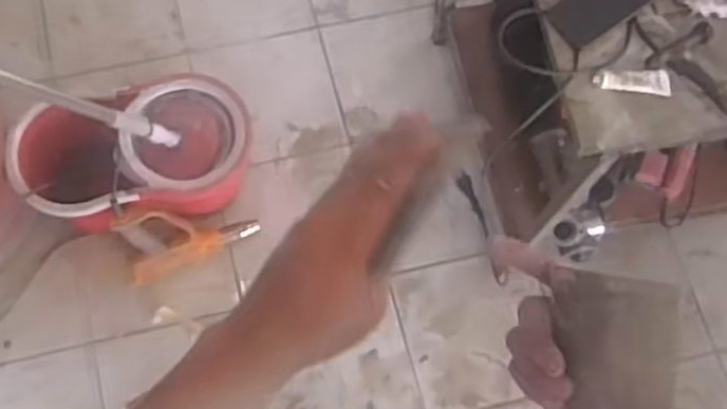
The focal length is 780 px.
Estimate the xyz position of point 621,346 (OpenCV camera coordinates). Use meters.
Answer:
(0.143, 0.079, 0.440)

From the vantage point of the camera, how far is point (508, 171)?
60.69 inches

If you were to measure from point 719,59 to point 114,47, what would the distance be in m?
1.209

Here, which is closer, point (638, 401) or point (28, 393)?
point (638, 401)

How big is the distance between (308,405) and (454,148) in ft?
1.934

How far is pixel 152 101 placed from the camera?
1.441 m

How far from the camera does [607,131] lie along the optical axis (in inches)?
41.90

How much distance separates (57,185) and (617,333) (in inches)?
53.39

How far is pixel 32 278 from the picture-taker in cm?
150.7

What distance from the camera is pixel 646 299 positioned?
1.381ft

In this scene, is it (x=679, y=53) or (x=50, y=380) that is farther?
(x=50, y=380)

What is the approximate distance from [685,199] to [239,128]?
0.809m

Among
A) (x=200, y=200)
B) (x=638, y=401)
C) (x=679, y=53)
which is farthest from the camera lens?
(x=200, y=200)

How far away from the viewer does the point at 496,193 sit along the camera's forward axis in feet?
5.103

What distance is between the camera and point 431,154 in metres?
0.438

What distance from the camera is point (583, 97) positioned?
42.08 inches

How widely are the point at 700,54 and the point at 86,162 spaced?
1134 mm

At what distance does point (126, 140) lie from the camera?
138.4 cm

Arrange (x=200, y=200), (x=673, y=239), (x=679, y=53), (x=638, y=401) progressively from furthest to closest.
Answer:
(x=673, y=239)
(x=200, y=200)
(x=679, y=53)
(x=638, y=401)

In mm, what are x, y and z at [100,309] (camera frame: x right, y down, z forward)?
(-534, 213, 1553)

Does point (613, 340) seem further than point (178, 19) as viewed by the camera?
No

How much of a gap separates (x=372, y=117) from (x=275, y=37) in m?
0.324

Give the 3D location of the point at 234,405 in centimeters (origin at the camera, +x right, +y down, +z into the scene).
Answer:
(-7.4, 11.5, 44.0)
